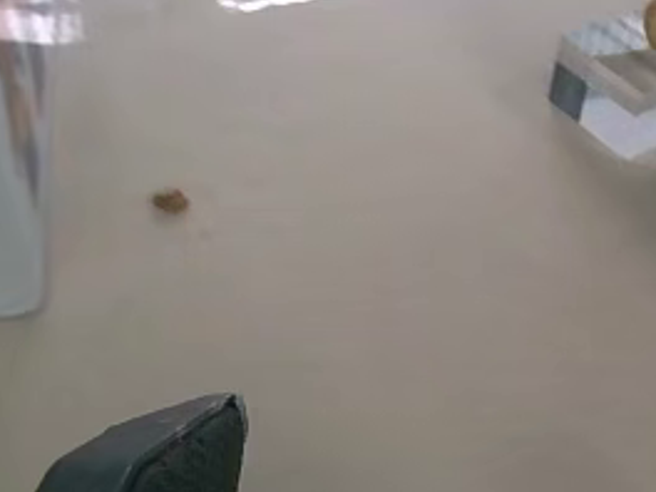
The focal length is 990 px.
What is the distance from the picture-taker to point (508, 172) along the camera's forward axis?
0.203 meters

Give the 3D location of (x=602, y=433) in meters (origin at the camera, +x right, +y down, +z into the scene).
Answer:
(0.044, 0.030, 0.151)

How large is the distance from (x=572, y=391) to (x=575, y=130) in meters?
0.077

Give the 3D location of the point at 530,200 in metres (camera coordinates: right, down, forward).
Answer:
(0.041, -0.009, 0.197)

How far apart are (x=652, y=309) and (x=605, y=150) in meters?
0.048

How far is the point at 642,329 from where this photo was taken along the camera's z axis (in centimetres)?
17.0

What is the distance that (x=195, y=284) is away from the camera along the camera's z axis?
17.5cm

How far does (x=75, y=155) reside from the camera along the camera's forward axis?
8.01 inches

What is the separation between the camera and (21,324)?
6.56 inches

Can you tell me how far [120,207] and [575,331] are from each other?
87mm

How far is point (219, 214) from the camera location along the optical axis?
19.0 centimetres

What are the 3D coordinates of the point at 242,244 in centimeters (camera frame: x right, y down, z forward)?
(-1.5, 0.0, 18.4)

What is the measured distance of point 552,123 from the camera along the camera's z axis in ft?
0.712

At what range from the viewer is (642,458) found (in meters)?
0.147

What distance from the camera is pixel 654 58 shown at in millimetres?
210
